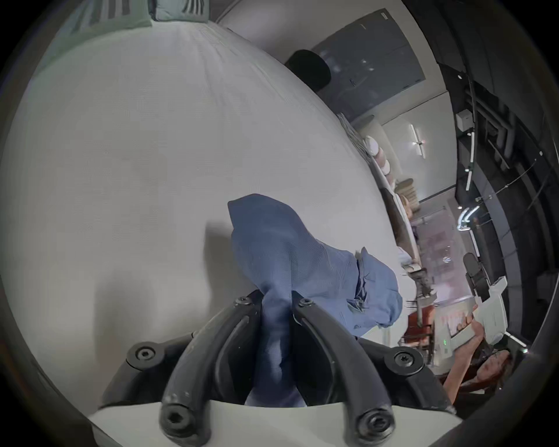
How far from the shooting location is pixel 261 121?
0.813 ft

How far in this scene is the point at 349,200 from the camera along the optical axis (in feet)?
1.328

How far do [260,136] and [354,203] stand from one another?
0.318 meters

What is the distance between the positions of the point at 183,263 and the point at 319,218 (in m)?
0.209

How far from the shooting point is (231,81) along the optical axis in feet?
0.781

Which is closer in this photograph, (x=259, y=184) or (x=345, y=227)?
(x=259, y=184)

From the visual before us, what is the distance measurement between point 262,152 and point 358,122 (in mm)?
3150

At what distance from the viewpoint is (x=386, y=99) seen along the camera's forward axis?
192.3 cm

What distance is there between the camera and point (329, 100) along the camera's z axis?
2.163m

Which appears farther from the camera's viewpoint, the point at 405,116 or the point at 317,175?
the point at 405,116

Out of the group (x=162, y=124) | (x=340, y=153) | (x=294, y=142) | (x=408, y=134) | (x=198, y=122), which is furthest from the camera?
(x=408, y=134)

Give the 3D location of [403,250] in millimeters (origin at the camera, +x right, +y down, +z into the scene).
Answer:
(1683, 377, 1831)

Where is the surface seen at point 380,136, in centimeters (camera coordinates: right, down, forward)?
(185.6, -160.5, 241.9)

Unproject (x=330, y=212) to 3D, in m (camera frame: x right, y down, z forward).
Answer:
(0.095, -0.021, 0.301)

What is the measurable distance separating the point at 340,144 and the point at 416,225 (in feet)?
22.908

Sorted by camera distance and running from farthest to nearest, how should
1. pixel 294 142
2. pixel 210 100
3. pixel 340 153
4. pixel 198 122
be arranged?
pixel 340 153 > pixel 294 142 > pixel 210 100 > pixel 198 122

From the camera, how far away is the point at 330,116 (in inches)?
31.46

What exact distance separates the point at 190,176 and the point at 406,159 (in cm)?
440.5

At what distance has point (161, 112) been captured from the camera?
12.3cm

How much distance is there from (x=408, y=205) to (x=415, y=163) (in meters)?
1.336

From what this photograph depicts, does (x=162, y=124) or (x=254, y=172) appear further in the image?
(x=254, y=172)

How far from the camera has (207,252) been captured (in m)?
0.125

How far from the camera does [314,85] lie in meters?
1.277
